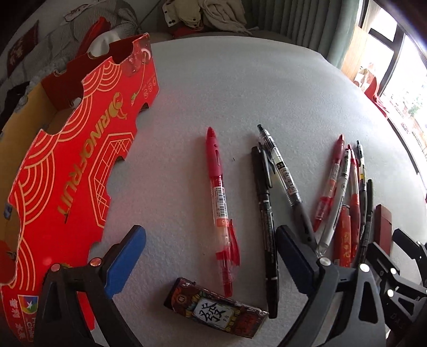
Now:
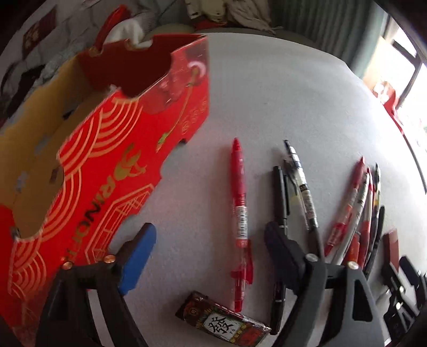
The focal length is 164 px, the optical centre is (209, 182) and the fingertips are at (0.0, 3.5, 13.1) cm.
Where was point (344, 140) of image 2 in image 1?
[322, 122]
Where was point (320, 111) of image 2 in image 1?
[294, 98]
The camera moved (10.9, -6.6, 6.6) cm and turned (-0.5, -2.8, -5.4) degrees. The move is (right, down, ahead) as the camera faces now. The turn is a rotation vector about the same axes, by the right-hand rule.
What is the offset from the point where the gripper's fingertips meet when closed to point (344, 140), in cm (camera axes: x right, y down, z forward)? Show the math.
Same point in image 1: (322, 122)
Lens distortion: too large to triangulate
Depth: about 16.7 cm
Right of the camera: about 19.0 cm
Down from the camera: about -5.9 cm
From the fingertips = (right, down, depth) - fingertips = (19.0, -5.9, 16.7) - (0.0, 3.5, 13.1) = (19.0, -9.4, 3.6) cm
Between the fingers? no
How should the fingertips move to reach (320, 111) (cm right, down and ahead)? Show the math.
Same point in image 1: (294, 98)
Lens distortion: too large to triangulate
Depth: about 18.9 cm
Right of the camera: about 16.9 cm
Down from the camera: about -10.8 cm
From the fingertips = (right, down, depth) - fingertips = (16.9, -10.8, 18.9) - (0.0, 3.5, 13.1) = (16.9, -14.3, 5.8) cm
Between the fingers? no
